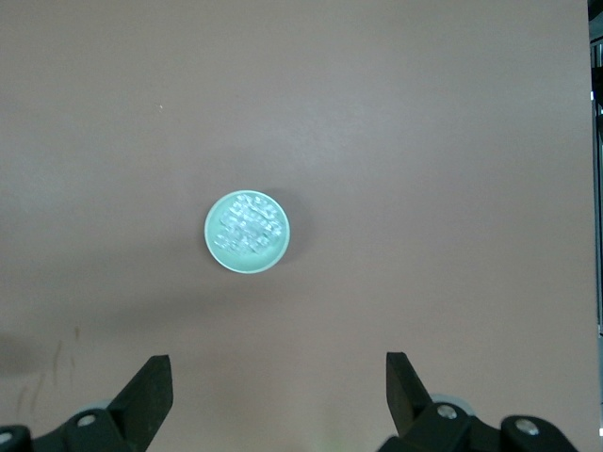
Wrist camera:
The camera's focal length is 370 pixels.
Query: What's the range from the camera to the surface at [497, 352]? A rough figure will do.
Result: ~71 cm
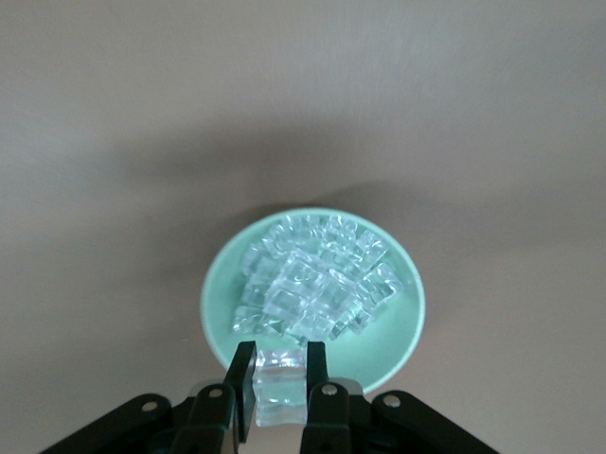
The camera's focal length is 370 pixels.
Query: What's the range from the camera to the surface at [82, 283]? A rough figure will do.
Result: ~28 cm
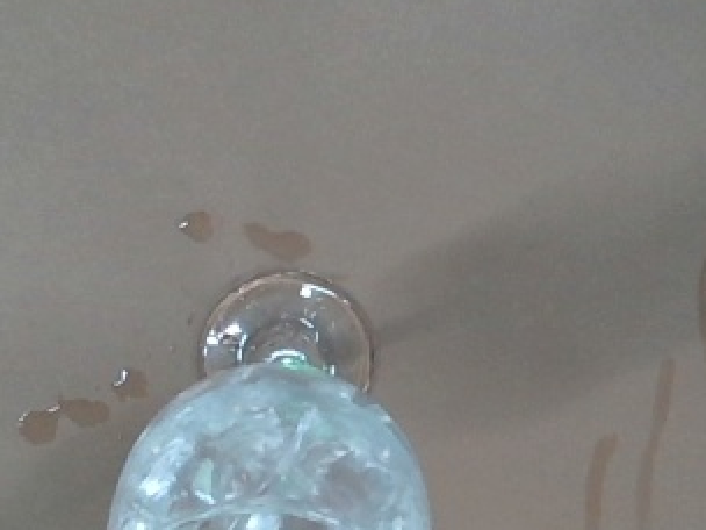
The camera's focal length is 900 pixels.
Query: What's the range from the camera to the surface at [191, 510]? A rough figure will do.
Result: ~18 cm
